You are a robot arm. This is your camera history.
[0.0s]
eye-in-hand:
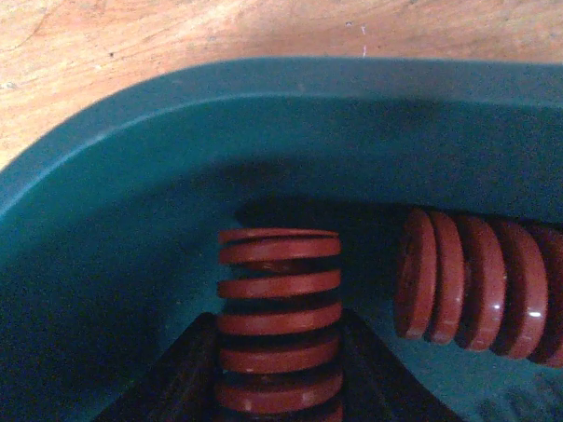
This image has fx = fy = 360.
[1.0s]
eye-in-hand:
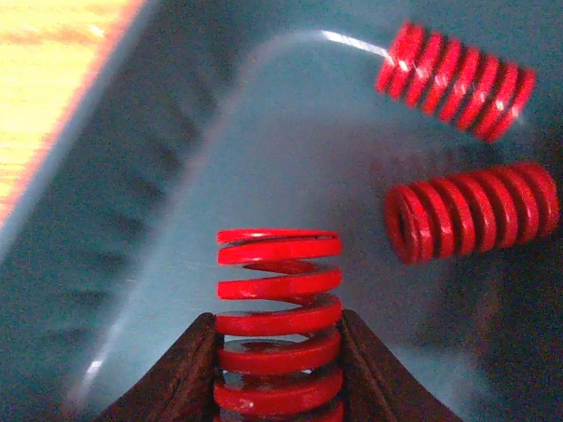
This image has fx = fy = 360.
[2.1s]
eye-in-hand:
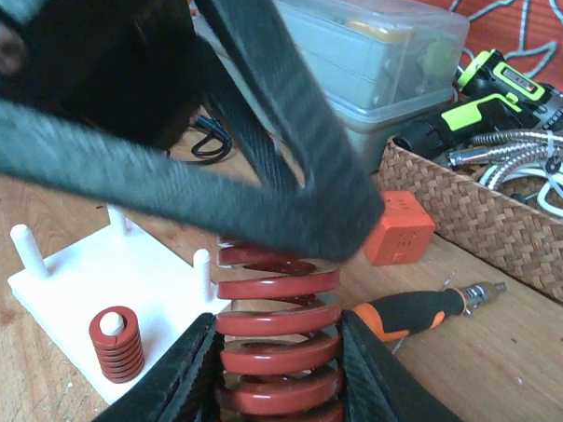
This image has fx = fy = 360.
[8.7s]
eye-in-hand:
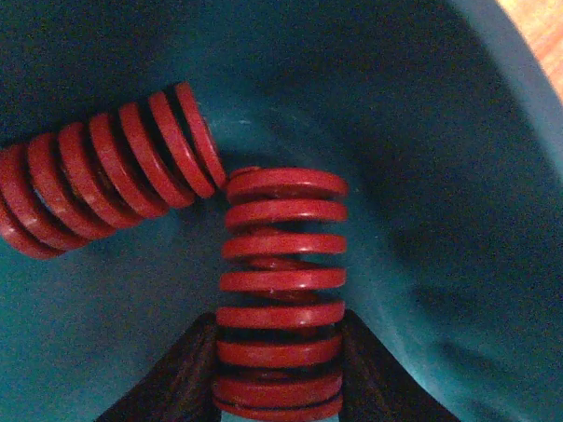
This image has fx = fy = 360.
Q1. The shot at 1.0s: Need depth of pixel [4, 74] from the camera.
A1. Pixel [4, 74] lies at roughly 0.180 meters from the camera.

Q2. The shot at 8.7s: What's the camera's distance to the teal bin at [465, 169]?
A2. Relative to the camera, the teal bin at [465, 169] sits at a depth of 0.061 meters.

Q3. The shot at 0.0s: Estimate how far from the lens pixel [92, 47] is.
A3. Seen from the camera, pixel [92, 47] lies at a depth of 0.123 meters.

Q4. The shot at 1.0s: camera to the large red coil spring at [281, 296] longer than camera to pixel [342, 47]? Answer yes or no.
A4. No.

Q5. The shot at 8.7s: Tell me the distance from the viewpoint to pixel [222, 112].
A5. The camera sees pixel [222, 112] at a depth of 0.103 meters.

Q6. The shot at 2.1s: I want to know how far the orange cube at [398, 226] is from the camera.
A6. Looking through the camera, the orange cube at [398, 226] is about 0.365 meters away.

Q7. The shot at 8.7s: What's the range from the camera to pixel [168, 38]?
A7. In camera coordinates, pixel [168, 38] has a depth of 0.075 meters.

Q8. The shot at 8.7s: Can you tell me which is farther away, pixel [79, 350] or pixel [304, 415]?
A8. Measured from the camera, the farther of pixel [79, 350] and pixel [304, 415] is pixel [79, 350].

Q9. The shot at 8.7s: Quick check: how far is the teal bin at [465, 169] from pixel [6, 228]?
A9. The distance of the teal bin at [465, 169] from pixel [6, 228] is about 0.091 meters.

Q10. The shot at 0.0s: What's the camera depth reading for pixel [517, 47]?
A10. Looking through the camera, pixel [517, 47] is about 0.105 meters away.

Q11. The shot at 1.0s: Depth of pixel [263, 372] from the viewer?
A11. The scene depth at pixel [263, 372] is 0.076 meters.

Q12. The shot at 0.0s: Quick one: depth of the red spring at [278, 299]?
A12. The picture puts the red spring at [278, 299] at a depth of 0.081 meters.

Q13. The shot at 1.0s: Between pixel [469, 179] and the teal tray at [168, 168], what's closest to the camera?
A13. Weighing pixel [469, 179] against the teal tray at [168, 168] for camera distance, the nearer is pixel [469, 179].

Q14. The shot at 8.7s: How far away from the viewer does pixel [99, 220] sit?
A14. The range from the camera to pixel [99, 220] is 0.083 meters.

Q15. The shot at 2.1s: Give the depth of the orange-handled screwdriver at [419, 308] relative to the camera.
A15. Looking through the camera, the orange-handled screwdriver at [419, 308] is about 0.321 meters away.

